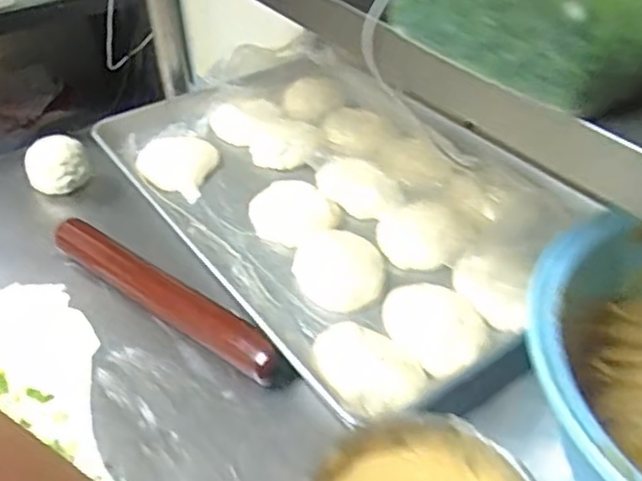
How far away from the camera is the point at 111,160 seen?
2.814ft

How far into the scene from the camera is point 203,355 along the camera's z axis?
2.058 feet

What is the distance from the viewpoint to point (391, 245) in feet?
2.445

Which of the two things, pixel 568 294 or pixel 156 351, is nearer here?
pixel 568 294

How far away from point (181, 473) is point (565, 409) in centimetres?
30.8

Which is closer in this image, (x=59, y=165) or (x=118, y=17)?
(x=59, y=165)

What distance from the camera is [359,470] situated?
481 millimetres

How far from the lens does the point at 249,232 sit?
0.771m

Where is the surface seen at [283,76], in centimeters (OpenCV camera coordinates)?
(-5.8, -25.5, 102.2)

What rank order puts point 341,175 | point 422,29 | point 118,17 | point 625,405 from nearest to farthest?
point 422,29
point 625,405
point 341,175
point 118,17

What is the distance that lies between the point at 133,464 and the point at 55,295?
0.241m

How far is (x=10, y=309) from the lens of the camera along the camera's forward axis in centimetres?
70.0

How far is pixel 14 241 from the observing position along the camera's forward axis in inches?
31.99

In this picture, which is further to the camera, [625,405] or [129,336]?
[129,336]

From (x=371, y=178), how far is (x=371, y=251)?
0.353ft

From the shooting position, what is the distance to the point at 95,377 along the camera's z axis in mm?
614

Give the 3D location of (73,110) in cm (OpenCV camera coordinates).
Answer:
(-76.8, -40.3, 203.3)

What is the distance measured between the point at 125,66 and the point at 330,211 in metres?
1.272

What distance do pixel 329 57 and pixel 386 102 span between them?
14.5cm

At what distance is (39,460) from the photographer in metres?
0.353

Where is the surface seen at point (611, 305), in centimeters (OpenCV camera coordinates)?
(26.5, 5.9, 59.7)

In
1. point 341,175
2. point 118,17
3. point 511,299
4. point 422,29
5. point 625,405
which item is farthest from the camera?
point 118,17

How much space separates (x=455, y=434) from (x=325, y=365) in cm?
15.3
